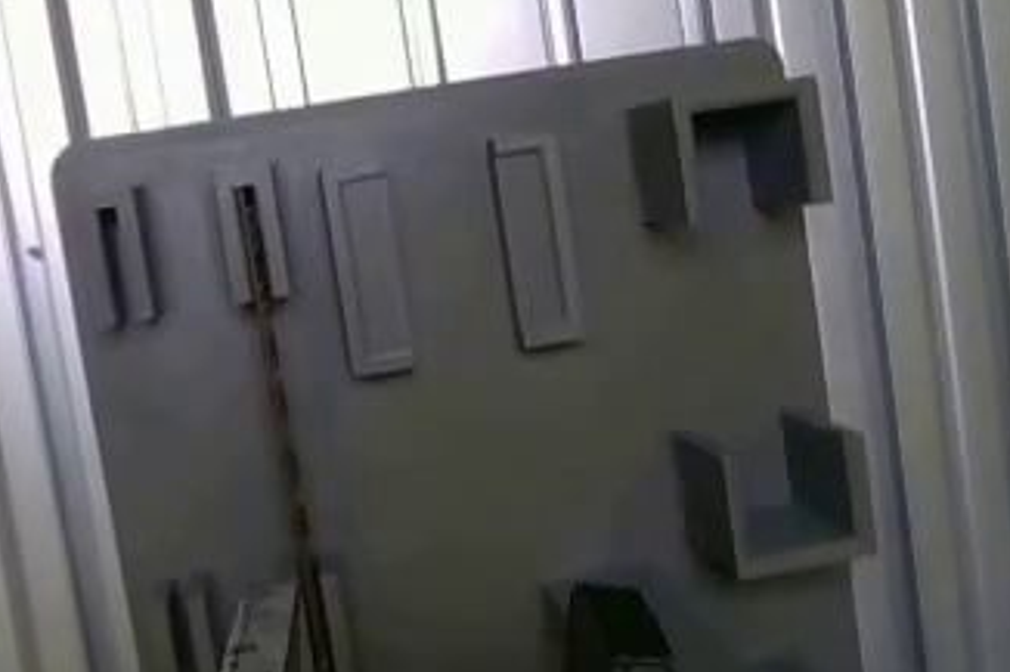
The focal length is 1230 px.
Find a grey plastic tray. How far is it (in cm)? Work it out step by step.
Pixel: (546, 329)
Edge pixels: (115, 518), (821, 406)
Size in pixels = √((821 - 115)² + (518 - 406)²) = 715 px
Actual size ≈ 20.3 cm
Depth = focal length × actual size / size in pixels = 1230 × 20.3 / 715 = 34.9 cm
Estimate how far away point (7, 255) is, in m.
0.341
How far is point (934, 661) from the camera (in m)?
0.365
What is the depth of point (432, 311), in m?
0.340
